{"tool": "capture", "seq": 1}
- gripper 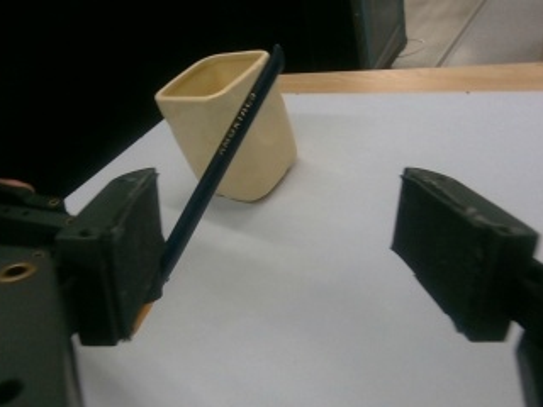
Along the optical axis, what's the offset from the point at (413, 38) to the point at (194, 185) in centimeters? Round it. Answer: Around -185 centimetres.
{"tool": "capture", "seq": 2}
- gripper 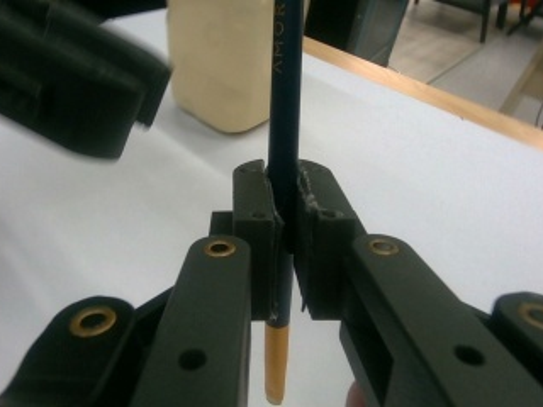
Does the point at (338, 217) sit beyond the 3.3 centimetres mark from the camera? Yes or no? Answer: Yes.
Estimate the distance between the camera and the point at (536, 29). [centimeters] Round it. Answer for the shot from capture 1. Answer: Around 187 centimetres.
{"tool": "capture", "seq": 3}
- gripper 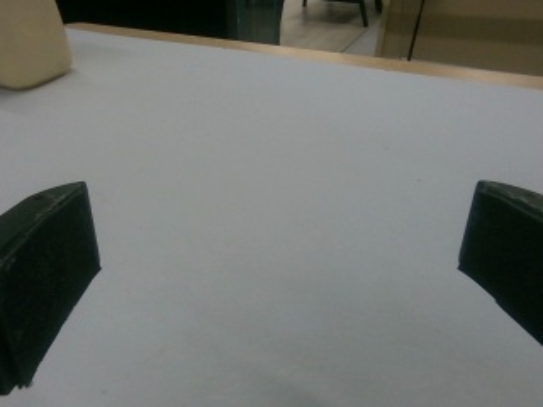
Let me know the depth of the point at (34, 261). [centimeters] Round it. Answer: Around 6 centimetres.
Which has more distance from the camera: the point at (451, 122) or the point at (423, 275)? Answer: The point at (451, 122).
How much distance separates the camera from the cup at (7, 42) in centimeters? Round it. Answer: Around 34 centimetres.
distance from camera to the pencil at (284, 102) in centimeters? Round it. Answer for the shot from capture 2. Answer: Around 10 centimetres.
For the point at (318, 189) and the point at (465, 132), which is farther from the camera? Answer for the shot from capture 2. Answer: The point at (465, 132).
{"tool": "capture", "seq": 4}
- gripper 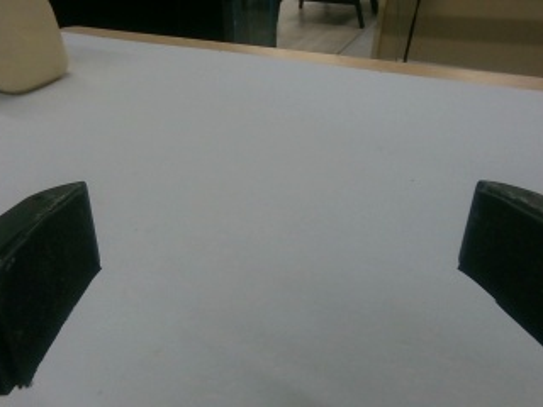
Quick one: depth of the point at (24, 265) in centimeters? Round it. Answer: Around 6 centimetres.
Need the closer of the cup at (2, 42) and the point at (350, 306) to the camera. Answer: The point at (350, 306).
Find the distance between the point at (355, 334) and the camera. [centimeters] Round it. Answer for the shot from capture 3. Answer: Around 16 centimetres.
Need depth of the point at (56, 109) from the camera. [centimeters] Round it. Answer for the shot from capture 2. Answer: Around 9 centimetres.
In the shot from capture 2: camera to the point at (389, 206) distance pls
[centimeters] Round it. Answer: Around 26 centimetres.
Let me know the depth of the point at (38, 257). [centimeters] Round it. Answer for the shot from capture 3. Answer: Around 7 centimetres.
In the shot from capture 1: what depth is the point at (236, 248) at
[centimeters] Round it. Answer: Around 30 centimetres.
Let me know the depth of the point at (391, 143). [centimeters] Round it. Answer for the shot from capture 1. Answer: Around 35 centimetres.
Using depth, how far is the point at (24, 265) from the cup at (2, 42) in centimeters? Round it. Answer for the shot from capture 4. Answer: Around 38 centimetres.
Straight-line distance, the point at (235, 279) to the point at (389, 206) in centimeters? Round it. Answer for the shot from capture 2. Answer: Around 22 centimetres.
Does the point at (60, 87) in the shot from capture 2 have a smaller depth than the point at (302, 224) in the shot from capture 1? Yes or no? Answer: Yes.
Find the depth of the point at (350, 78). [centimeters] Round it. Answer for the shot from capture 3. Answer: Around 38 centimetres.
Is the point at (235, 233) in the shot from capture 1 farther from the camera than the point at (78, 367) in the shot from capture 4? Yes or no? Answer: Yes.
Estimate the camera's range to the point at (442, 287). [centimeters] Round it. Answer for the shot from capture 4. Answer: Around 18 centimetres.
